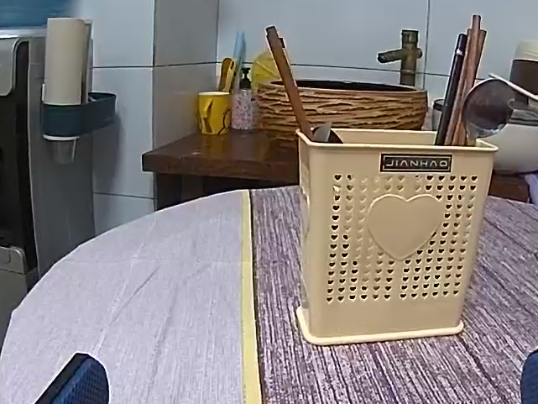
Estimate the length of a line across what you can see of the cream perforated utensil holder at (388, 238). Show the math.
Physical size ≈ 13.5 cm
Edge pixels: (302, 236), (479, 237)
Size in pixels = √((479 − 302)² + (237 − 236)²) = 177 px
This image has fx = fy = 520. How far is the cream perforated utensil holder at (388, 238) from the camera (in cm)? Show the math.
Depth = focal length × physical size ÷ size in pixels = 520 × 13.5 ÷ 177 = 39.7 cm
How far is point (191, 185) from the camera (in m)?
1.073
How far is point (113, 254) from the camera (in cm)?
52.5
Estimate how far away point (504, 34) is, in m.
1.300
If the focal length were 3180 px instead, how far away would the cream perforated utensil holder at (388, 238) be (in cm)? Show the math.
Depth = focal length × physical size ÷ size in pixels = 3180 × 13.5 ÷ 177 = 242.5 cm
